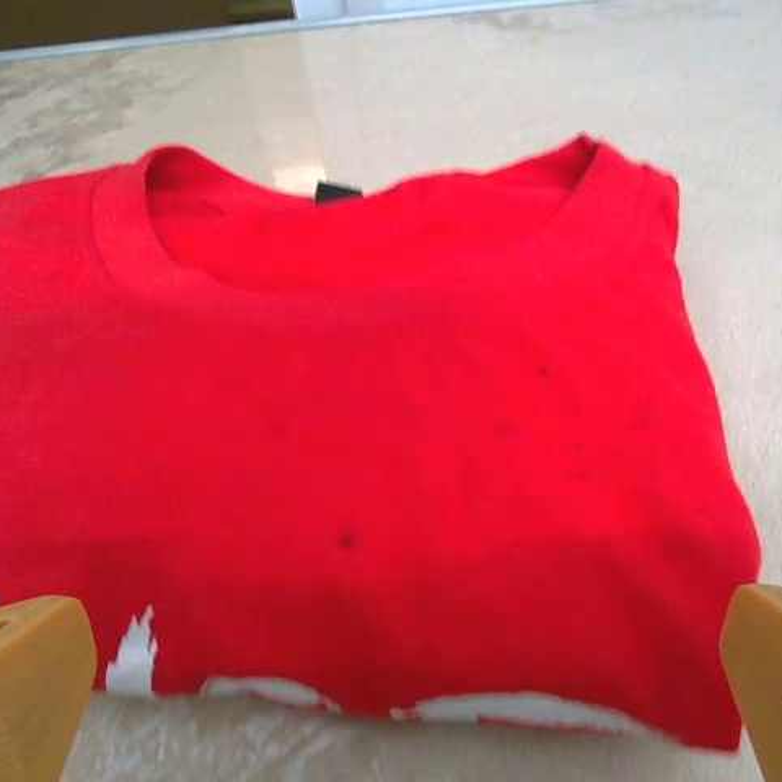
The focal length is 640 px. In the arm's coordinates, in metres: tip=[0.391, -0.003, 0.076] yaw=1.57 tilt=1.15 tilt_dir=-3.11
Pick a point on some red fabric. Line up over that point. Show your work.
Red fabric: pixel (517, 489)
Spot straight below the gripper: (414, 683)
Gap right in the image: about 0.022 m
Gap up in the image: about 0.034 m
Image right, in the arm's axes = (cos(yaw), sin(yaw)) = (cos(1.57), sin(1.57)) = (0.001, 1.000)
Image up, in the arm's axes = (-sin(yaw), cos(yaw)) = (-1.000, 0.001)
Move = gap right * image right + gap up * image up = 0.022 * (0.001, 1.000) + 0.034 * (-1.000, 0.001) = (-0.034, 0.022) m
New position = tip + move = (0.391, -0.003) + (-0.034, 0.022) = (0.357, 0.019) m
Distance to move = sqrt((-0.034)^2 + 0.022^2) = 0.040 m
Lined up before moving (within 0.02 m)? 0.040 >= 0.02, so no
